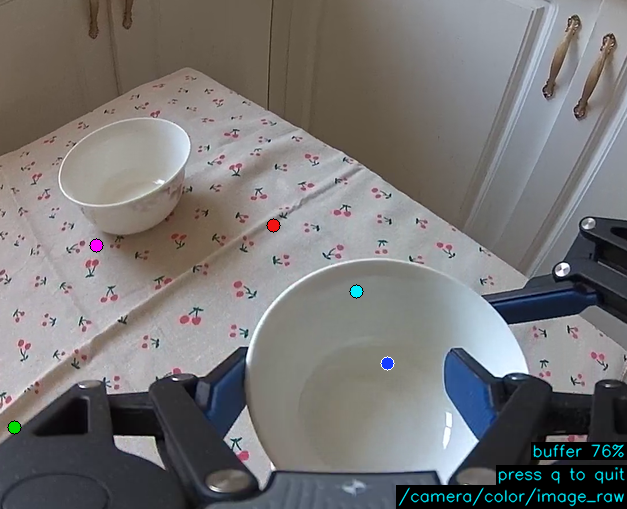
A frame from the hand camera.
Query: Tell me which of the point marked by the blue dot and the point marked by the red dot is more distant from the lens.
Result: The point marked by the red dot
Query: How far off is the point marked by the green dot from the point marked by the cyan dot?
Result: 9 in
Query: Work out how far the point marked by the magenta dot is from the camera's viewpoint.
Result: 12 in
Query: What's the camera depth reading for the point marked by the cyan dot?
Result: 7 in
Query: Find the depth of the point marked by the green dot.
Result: 8 in
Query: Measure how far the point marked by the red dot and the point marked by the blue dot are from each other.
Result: 7 in
